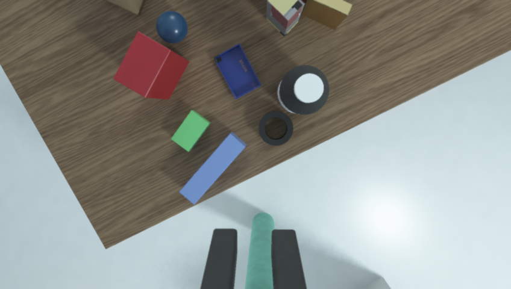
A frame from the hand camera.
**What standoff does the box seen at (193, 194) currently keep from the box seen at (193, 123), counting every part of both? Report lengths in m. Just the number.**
0.028

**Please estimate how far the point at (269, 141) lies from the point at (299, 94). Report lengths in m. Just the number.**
0.138

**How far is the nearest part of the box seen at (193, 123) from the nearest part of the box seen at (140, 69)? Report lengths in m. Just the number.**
0.038

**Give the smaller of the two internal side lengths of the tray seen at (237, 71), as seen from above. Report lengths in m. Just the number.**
0.039

